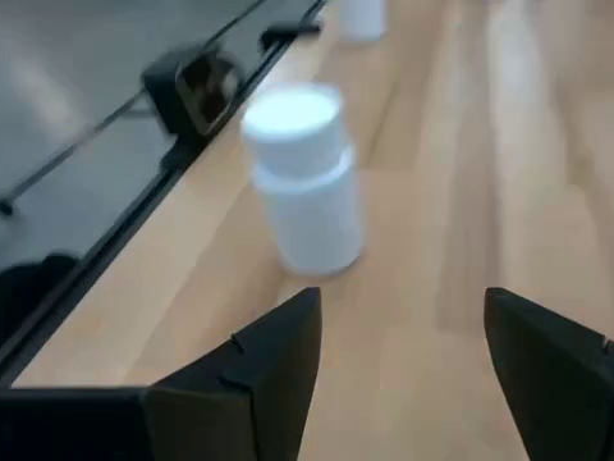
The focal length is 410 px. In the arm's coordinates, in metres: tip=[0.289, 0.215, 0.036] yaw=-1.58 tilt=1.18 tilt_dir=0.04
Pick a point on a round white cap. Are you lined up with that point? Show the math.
Round white cap: pixel (296, 136)
Where the gripper would land, going straight down: (410, 390)
Gap right in the image ~ -0.031 m
Gap up in the image ~ 0.057 m
Image right, in the arm's axes = (cos(yaw), sin(yaw)) = (cos(-1.58), sin(-1.58)) = (-0.009, -1.000)
Image up, in the arm's axes = (-sin(yaw), cos(yaw)) = (1.000, -0.009)
Move = gap right * image right + gap up * image up = -0.031 * (-0.009, -1.000) + 0.057 * (1.000, -0.009) = (0.057, 0.030) m
Target = tip + move = (0.289, 0.215) + (0.057, 0.030) = (0.346, 0.245) m
Length of the move = sqrt(0.057**2 + 0.030**2) = 0.064 m
Lined up (within 0.02 m)? 0.064 >= 0.02, so no
